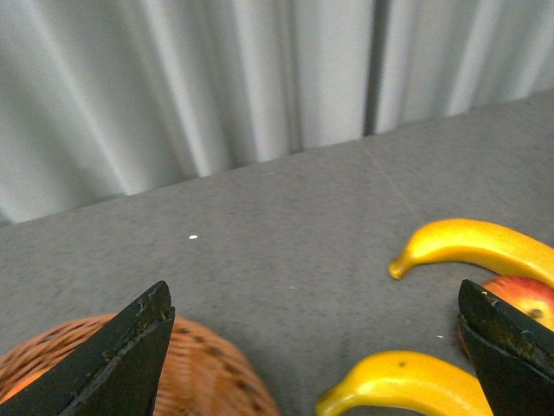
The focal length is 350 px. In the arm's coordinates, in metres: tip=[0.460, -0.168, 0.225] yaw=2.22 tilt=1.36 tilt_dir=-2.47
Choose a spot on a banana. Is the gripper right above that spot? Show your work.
Banana: pixel (406, 381)
Spot straight below the gripper: below the picture
Offset right in the picture ≈ 0.066 m
Offset up in the picture ≈ 0.036 m
Picture right, in the arm's axes = (cos(yaw), sin(yaw)) = (cos(2.22), sin(2.22)) = (-0.605, 0.797)
Picture up, in the arm's axes = (-sin(yaw), cos(yaw)) = (-0.797, -0.605)
Move = offset right · picture right + offset up · picture up = 0.066 · (-0.605, 0.797) + 0.036 · (-0.797, -0.605) = (-0.069, 0.031) m
Goal = tip + move = (0.460, -0.168) + (-0.069, 0.031) = (0.391, -0.137) m
Length of the move = √((-0.069)² + 0.031²) = 0.076 m
Lined up (within 0.02 m)? 0.076 ≥ 0.02, so no
